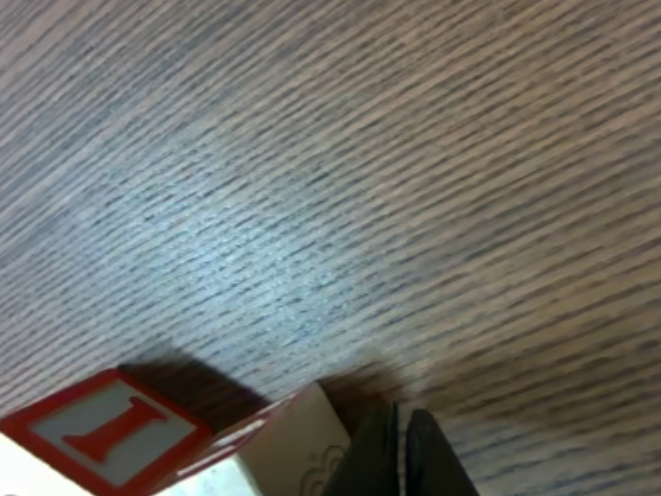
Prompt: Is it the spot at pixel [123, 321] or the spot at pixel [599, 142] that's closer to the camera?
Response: The spot at pixel [599, 142].

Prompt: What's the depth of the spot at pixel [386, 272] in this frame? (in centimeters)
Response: 10 centimetres.

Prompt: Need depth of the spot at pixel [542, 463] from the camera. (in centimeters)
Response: 10 centimetres.

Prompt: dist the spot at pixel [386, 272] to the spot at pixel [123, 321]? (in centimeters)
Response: 7 centimetres.

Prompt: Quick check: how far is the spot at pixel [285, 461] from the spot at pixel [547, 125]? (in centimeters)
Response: 7 centimetres.

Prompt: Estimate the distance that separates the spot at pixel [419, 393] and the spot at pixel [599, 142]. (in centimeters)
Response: 6 centimetres.

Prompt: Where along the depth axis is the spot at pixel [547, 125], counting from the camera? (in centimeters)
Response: 9 centimetres.

